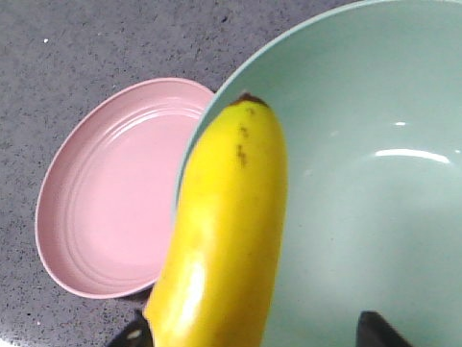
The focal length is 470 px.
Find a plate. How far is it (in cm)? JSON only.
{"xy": [104, 215], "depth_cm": 42.2}
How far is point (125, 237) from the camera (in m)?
0.399
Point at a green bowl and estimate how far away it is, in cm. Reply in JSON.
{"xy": [411, 105], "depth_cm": 28.3}
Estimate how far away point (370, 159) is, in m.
0.305
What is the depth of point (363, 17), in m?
0.262
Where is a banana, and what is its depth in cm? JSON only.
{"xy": [208, 303], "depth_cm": 16.2}
